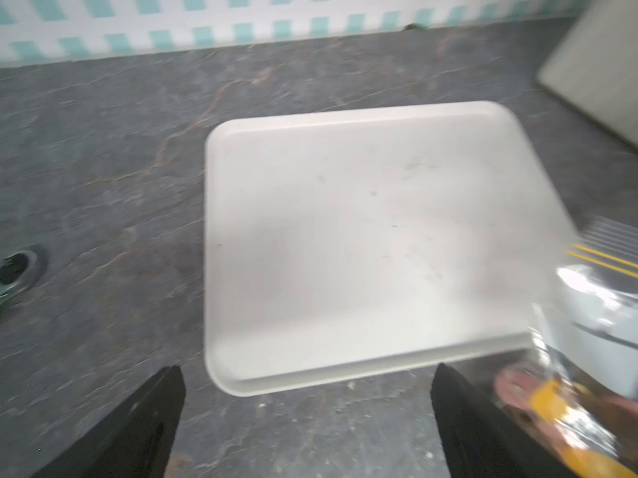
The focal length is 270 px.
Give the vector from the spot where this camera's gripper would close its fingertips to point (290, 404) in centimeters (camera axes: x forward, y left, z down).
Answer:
(12.9, 1.9, 8.1)

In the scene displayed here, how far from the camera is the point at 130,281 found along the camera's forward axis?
24.6cm

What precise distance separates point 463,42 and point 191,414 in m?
0.568

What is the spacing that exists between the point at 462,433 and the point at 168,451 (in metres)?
0.093

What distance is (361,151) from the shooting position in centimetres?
32.1

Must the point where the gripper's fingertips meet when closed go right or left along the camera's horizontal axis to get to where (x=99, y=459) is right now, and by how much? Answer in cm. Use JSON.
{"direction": "left", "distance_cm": 4.4}

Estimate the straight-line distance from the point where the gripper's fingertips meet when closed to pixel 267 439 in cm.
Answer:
16.1

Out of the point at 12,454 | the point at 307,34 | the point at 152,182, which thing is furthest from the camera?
the point at 307,34

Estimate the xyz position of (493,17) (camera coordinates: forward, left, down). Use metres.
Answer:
(0.481, -0.308, -0.369)

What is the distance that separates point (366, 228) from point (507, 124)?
0.243 meters

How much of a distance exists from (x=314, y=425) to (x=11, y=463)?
22.9 cm

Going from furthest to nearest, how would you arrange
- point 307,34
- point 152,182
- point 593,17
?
point 307,34 → point 593,17 → point 152,182

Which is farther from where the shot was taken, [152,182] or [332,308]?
[152,182]

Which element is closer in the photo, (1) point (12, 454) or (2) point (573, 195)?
(1) point (12, 454)

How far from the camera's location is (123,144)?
0.298 meters

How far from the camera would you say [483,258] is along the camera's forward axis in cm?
28.6

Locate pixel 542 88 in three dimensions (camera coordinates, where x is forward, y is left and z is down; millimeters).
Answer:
(394, -317, -202)

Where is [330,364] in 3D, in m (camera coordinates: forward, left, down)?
(0.237, -0.009, 0.102)

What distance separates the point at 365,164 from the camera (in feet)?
1.033

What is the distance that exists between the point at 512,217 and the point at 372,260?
0.169 meters

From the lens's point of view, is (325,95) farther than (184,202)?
Yes

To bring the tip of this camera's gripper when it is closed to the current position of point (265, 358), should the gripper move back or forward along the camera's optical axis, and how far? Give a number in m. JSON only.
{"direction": "forward", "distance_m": 0.137}

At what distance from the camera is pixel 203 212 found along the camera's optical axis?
278 mm

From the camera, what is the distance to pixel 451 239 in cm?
29.0

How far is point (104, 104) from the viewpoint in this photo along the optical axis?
315 mm

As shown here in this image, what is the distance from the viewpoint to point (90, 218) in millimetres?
263

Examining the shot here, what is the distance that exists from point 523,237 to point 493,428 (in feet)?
0.958
